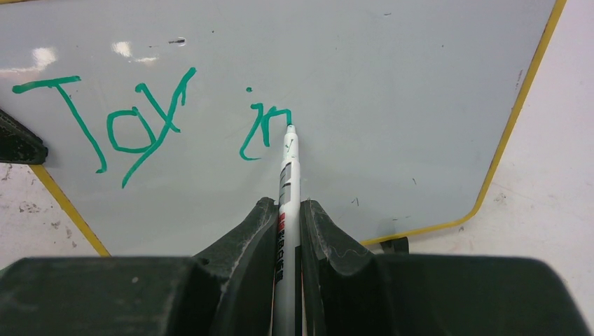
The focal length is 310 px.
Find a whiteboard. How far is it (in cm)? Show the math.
Position in the image: (392, 76)
Edges: (29, 127), (504, 127)
Span in pixels = 504 - 29 = 475 px
True span: about 28.3 cm
Depth = focal length * true span / span in pixels = 310 * 28.3 / 475 = 18.5 cm
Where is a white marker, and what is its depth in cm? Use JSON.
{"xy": [287, 272], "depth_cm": 10.8}
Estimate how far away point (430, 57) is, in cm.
16.5
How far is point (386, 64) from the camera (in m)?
0.163
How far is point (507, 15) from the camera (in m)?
0.159
